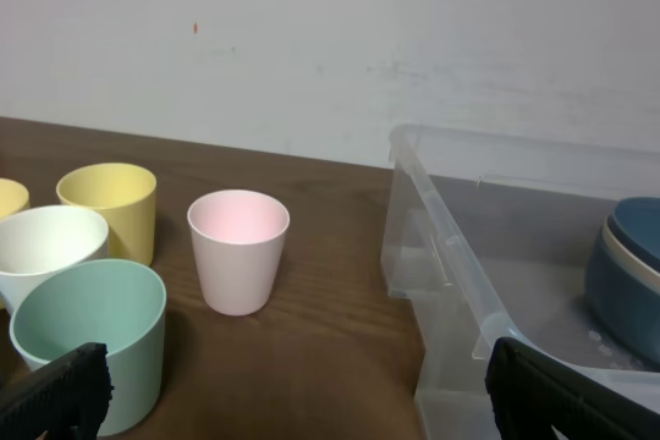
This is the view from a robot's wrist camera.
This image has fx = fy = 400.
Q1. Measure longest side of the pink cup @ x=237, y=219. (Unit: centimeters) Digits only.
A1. 10.3

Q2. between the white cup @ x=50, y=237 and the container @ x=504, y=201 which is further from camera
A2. container

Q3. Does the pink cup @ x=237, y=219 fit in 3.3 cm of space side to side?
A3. no

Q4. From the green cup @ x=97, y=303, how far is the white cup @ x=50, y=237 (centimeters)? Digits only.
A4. 7.7

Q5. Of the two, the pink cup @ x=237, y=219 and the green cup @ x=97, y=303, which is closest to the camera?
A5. green cup

